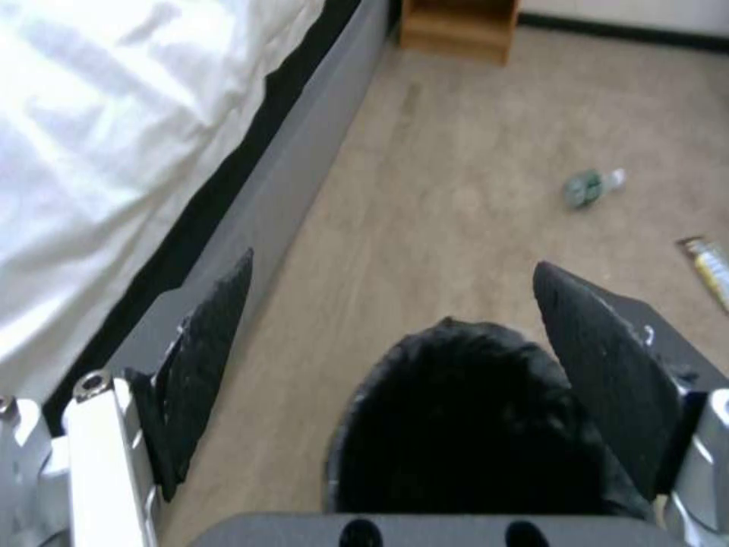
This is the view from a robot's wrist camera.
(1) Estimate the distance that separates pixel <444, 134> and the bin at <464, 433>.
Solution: ~0.811 m.
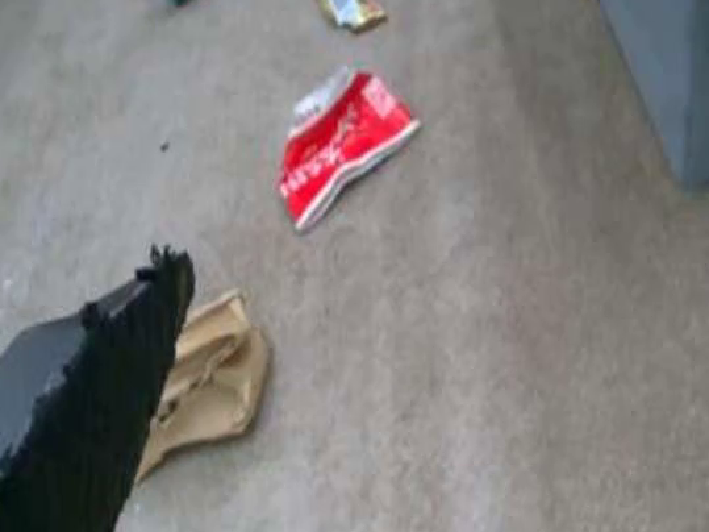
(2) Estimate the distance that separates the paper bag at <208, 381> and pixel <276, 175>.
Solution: ~0.253 m.
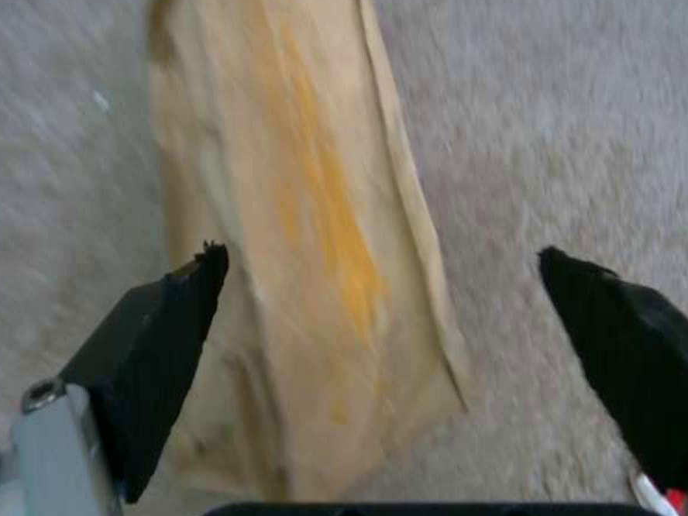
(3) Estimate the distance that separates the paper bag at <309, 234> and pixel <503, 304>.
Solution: ~0.103 m.
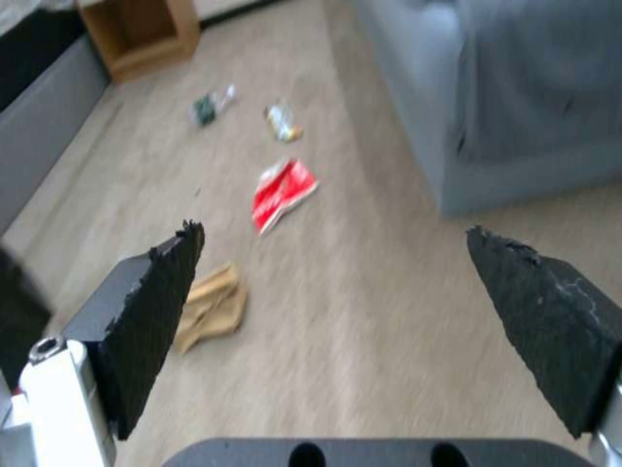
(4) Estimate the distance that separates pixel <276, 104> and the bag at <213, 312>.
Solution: ~0.633 m.
